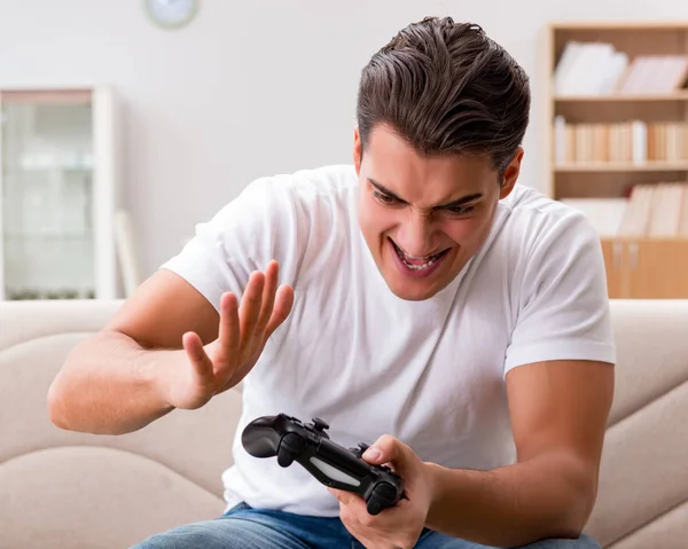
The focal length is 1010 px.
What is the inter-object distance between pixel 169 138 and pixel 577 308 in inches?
164

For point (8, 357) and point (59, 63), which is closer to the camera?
point (8, 357)

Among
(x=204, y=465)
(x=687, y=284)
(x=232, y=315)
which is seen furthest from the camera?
(x=687, y=284)

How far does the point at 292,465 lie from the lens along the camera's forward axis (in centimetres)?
140

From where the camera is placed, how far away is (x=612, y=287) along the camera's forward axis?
4902mm

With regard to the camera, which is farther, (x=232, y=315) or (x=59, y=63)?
(x=59, y=63)

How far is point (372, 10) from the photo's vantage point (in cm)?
529

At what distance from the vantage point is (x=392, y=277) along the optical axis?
132 cm

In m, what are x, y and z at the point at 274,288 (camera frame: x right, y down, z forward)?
(-0.07, 0.01, 1.03)

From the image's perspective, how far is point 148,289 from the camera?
1.34 meters

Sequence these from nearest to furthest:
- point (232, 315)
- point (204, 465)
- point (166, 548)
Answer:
point (232, 315) → point (166, 548) → point (204, 465)

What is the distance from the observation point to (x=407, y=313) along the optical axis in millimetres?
1389

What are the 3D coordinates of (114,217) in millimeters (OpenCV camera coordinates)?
(-1123, -280, 4934)

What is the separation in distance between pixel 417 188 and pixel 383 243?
107 millimetres

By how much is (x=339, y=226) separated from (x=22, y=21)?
4.39 metres

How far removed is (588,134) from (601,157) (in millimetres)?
130

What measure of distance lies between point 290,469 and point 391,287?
0.30 metres

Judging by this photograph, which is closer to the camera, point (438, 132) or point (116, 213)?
point (438, 132)

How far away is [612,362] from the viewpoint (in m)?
1.38

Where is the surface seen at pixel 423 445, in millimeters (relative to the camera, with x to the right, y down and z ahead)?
(110, 236, 1394)

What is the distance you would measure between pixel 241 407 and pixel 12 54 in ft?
13.7

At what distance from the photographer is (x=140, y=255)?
527 centimetres

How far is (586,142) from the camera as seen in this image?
196 inches
